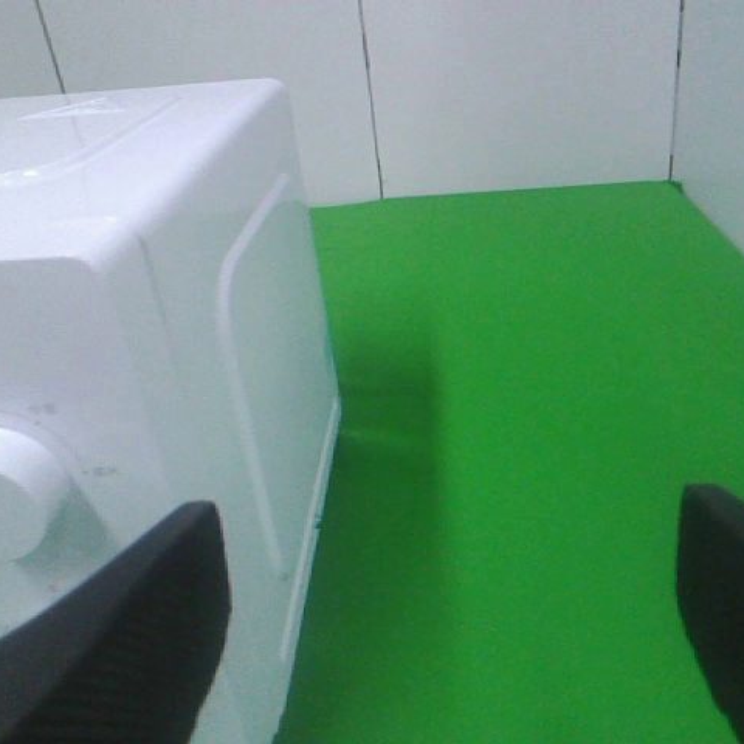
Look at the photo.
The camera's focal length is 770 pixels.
The side of the gripper that the round button at <6, 487> is on is the left.
In camera coordinates, the round button at <6, 487> has a depth of 22 cm.
